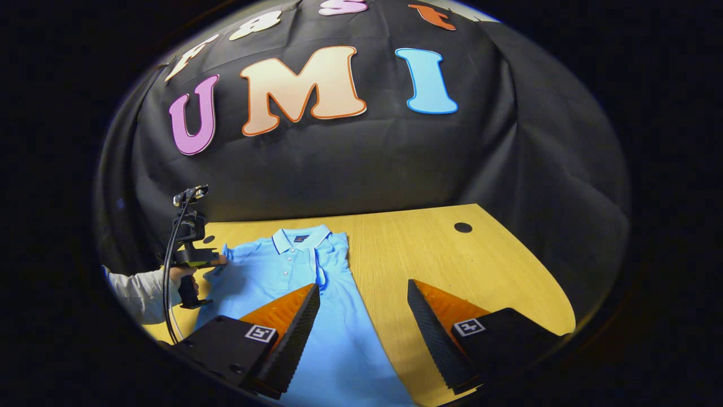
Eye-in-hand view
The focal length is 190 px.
d(the point at [305, 76], the shirt at pixel [270, 276]) (centimeters) = 59
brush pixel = No brush in view.
the point at [279, 139] camera depth (centimeters) = 44
